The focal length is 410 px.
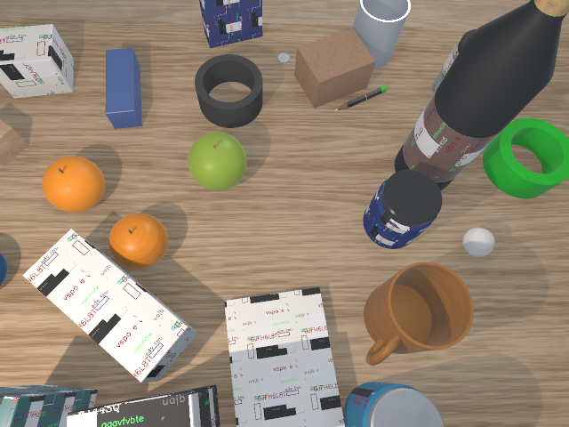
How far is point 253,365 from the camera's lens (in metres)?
0.486

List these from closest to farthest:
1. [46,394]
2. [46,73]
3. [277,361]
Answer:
[46,394] < [277,361] < [46,73]

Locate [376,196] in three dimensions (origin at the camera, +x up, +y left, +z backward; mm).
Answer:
(22, -115, -508)

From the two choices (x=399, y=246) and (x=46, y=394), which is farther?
(x=399, y=246)

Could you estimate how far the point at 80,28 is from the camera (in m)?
0.680

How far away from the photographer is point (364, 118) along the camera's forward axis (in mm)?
642

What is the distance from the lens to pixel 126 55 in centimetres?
61.5

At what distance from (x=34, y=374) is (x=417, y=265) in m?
0.468

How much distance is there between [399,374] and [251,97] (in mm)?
424

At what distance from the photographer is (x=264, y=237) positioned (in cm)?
56.3

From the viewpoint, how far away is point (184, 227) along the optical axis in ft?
1.846

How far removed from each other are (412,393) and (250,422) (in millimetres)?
192

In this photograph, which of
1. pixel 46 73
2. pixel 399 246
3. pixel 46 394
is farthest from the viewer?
pixel 46 73

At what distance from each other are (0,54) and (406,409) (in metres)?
0.676

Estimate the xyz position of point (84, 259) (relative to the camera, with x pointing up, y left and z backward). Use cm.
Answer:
(-5.2, 22.9, -46.4)

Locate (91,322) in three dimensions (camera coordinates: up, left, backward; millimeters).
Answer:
(-118, 209, -439)

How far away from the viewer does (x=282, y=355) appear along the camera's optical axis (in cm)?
49.1

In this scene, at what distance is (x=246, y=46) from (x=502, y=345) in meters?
0.590

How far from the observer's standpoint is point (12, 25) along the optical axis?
26.62 inches

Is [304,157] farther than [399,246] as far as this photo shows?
Yes

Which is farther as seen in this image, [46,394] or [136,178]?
[136,178]

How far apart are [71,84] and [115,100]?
0.343 ft

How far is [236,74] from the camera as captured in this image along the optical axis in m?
0.638
